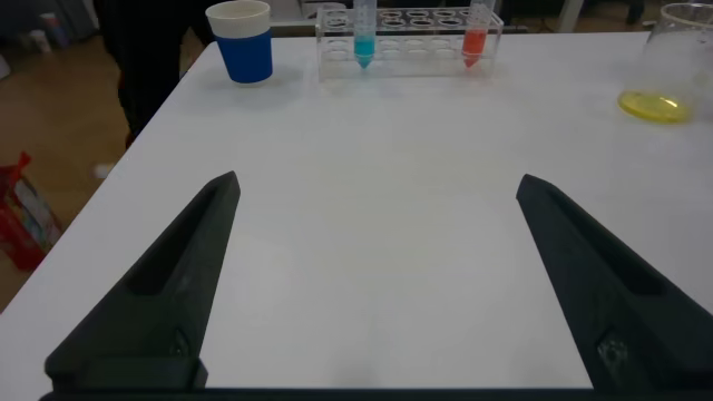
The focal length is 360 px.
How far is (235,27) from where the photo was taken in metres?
0.421

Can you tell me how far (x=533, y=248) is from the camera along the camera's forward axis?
0.920ft

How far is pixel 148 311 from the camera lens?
0.251 ft

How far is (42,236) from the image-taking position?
1.110 m

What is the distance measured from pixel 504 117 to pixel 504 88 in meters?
0.075

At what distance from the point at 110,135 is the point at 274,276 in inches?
72.54

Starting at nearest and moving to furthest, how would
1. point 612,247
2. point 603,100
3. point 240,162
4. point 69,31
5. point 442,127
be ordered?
point 612,247 → point 240,162 → point 442,127 → point 603,100 → point 69,31

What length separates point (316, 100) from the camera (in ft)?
1.489

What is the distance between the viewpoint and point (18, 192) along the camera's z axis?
103.1cm

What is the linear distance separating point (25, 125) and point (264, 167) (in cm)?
213.0

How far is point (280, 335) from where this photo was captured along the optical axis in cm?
23.3

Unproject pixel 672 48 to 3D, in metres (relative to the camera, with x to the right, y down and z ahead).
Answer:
(0.324, -0.152, 0.359)

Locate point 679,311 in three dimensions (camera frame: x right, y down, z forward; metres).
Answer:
(0.069, 0.023, 0.075)

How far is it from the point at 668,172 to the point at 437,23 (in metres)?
0.328

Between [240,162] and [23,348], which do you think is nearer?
[23,348]

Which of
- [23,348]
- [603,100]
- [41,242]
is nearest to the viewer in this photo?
[23,348]

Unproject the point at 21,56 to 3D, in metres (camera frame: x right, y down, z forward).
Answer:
(-2.240, -0.977, 2.430)

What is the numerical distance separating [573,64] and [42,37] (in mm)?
3291

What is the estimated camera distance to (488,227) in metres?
0.297

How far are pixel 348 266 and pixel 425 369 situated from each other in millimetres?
89

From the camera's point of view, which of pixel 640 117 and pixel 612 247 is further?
pixel 640 117

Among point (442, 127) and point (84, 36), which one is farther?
point (84, 36)

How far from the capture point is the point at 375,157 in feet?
1.208
